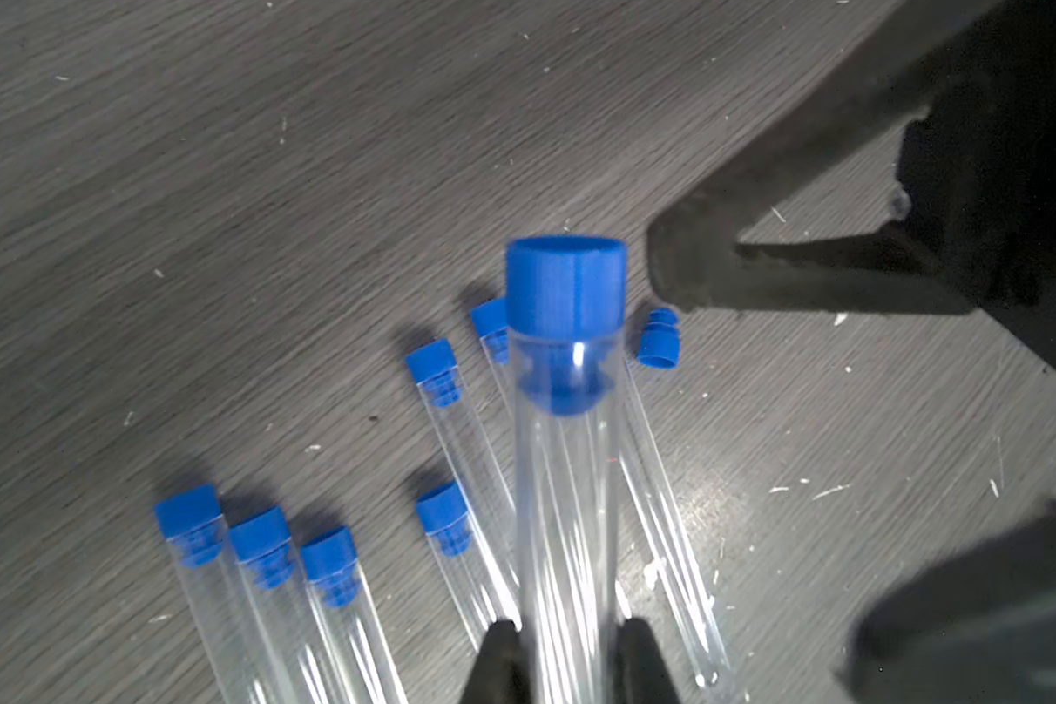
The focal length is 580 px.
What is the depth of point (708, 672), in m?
0.23
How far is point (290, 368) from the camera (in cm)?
19.3
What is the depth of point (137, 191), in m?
0.18
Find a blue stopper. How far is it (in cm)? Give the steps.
Location: (434, 359)
Edges: (424, 346), (453, 403)
Size in the image = sqrt((453 - 424)^2 + (403 - 346)^2) = 64 px
Real size ≈ 2.1 cm
Distance = focal length * real size / size in the image = 580 * 2.1 / 64 = 19.0 cm
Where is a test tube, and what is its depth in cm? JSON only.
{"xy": [568, 272], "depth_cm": 6.7}
